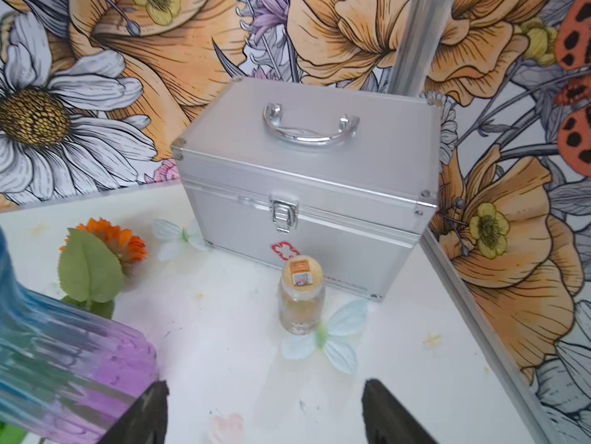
- Okay, point <512, 86> versus point <86, 122>: which one's closer to the camera?
- point <512, 86>
- Determine the distance from point <512, 86> to point <363, 123>.
- 0.173 m
- How far back from the lens is point <454, 99>?
- 0.410 m
- What depth would a depth sensor at the camera report for point <518, 420>?
- 0.283 m
- Tell me the distance from the viewpoint to point <363, 123>.
- 0.294 m
